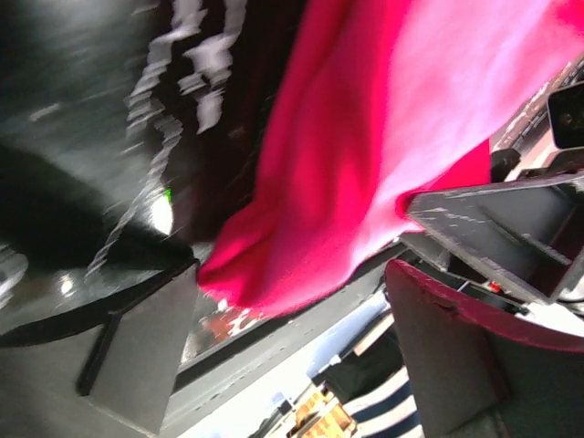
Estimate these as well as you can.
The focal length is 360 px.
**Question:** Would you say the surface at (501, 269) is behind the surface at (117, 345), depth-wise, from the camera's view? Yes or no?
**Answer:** Yes

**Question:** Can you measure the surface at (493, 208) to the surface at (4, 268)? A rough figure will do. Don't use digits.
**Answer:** Eight inches

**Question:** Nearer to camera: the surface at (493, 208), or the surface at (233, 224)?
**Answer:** The surface at (233, 224)

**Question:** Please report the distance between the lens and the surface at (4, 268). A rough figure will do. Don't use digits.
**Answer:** Four inches

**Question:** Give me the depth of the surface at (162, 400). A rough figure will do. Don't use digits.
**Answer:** Four inches

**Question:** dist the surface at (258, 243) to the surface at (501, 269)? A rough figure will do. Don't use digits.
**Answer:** Five inches

